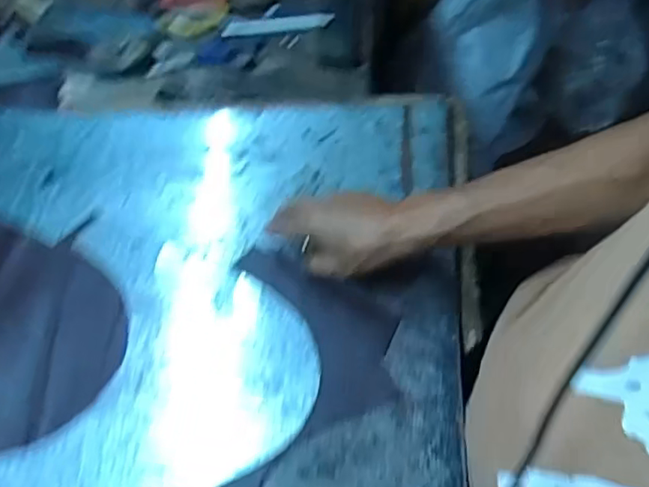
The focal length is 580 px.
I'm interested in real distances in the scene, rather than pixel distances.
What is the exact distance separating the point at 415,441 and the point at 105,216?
0.402 meters

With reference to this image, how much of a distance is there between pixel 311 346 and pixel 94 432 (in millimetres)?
199

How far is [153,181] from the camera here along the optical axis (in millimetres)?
661

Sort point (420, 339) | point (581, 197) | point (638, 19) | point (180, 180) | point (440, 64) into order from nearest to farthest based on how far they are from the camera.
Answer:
point (581, 197)
point (420, 339)
point (180, 180)
point (440, 64)
point (638, 19)

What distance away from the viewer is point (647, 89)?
1.620 m

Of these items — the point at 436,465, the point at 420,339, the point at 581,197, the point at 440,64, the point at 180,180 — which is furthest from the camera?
the point at 440,64

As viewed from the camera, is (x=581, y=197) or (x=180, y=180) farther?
(x=180, y=180)

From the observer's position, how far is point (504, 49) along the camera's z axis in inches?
53.07

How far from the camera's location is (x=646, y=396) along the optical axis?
254 millimetres

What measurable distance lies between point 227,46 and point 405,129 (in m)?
0.306

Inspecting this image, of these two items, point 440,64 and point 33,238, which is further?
point 440,64

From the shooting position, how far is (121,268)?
60.4cm

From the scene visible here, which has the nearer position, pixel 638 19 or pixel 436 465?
pixel 436 465

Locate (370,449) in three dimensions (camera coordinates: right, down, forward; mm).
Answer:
(39, 175, 484)

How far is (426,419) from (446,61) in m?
1.007

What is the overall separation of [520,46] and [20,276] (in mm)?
1186

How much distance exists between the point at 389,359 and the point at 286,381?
0.310ft

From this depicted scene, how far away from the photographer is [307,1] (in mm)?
848

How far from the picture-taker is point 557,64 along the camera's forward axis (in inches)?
63.35

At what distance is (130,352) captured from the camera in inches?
21.85

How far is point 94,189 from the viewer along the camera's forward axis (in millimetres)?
672

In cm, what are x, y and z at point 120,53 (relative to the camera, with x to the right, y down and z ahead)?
(-25.4, -23.7, 77.7)

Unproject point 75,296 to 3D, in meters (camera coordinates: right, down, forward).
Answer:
(-0.245, 0.053, 0.602)
